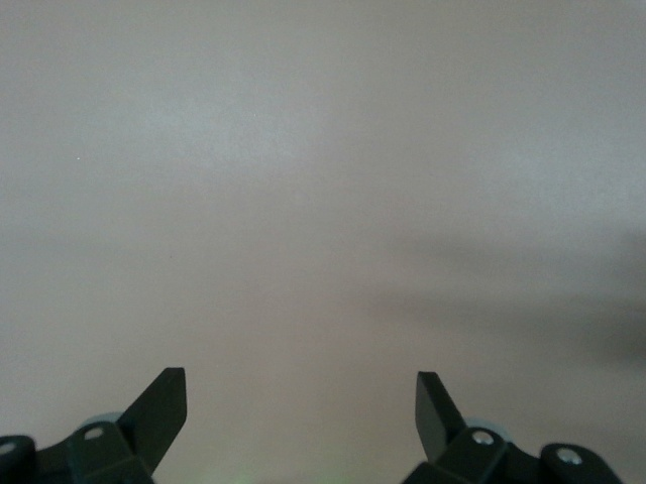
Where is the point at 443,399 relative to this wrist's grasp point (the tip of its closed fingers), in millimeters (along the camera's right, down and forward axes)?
(49, -12, -37)

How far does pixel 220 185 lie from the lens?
601 mm

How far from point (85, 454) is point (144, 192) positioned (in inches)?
22.52

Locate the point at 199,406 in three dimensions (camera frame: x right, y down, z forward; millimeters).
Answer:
(-213, 270, 655)

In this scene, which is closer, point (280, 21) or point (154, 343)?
point (280, 21)

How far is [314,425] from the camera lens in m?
0.65

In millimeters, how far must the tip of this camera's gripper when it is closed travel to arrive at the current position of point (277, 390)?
516

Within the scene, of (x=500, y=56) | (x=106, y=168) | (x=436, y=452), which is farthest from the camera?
(x=106, y=168)

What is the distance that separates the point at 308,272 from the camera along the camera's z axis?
0.61m

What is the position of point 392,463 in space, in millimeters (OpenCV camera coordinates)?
(111, 364, 651)

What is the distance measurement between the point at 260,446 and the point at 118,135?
0.55m

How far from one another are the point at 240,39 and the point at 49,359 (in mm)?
608

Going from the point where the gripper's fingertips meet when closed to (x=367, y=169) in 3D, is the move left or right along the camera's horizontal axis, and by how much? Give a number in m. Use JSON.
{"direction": "right", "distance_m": 0.073}

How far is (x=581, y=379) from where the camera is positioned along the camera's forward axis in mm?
615

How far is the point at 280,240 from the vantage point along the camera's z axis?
1.997ft

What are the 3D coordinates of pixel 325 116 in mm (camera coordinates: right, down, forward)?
(-1, -193, 580)

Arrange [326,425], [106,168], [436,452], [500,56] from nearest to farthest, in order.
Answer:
[436,452] → [500,56] → [106,168] → [326,425]

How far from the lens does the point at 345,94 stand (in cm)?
57.4

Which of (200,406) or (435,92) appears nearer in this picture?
(435,92)

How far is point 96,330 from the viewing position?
645 millimetres

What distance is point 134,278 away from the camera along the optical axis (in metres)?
0.63

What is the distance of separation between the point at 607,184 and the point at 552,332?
0.24 m

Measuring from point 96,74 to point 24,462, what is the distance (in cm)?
64.1

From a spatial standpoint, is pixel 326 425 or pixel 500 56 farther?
pixel 326 425

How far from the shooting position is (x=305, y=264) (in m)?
0.61

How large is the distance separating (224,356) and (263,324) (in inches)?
3.44

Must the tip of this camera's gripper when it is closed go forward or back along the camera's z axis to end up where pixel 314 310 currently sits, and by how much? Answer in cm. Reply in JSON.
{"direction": "forward", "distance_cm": 45.7}
